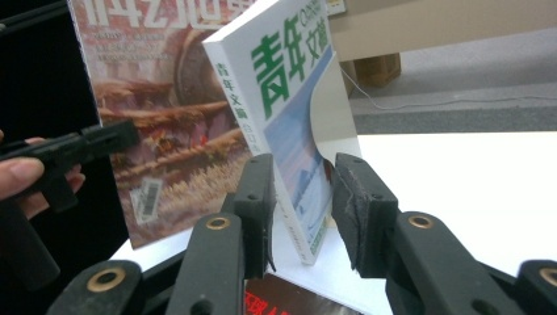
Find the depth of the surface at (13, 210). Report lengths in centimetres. 22.1 cm
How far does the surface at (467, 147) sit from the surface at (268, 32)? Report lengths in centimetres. 31.9 cm
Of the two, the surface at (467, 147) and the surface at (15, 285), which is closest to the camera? the surface at (467, 147)
